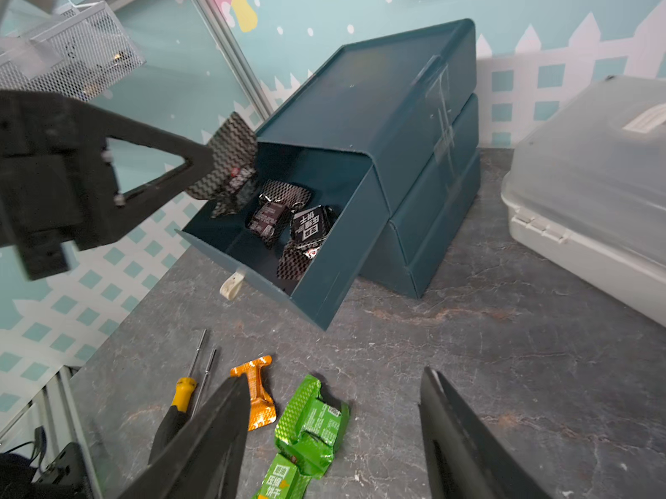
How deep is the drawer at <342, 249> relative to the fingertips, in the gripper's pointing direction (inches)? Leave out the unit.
5.2
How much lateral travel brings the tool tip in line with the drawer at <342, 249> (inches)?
right: 0.3
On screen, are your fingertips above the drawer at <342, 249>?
no
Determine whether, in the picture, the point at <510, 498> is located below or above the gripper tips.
below
